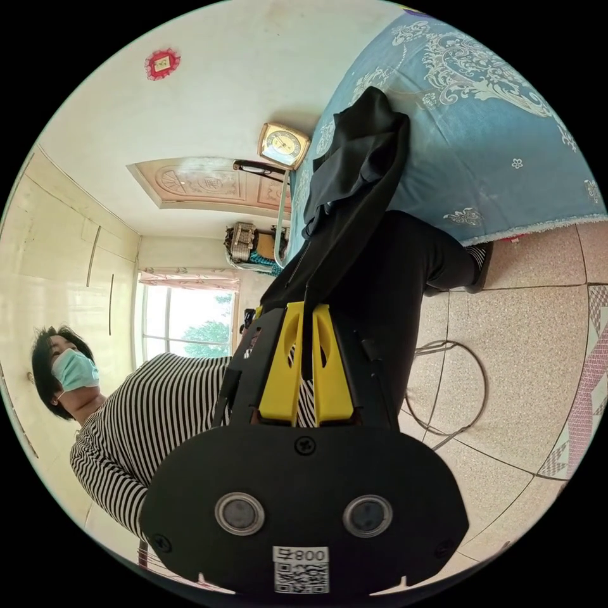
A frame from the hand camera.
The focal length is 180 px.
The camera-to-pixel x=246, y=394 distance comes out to 0.06 meters.
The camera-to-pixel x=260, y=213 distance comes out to 2.36 meters.
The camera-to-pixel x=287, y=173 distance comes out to 1.28 meters.
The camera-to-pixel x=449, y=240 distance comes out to 0.34 meters.
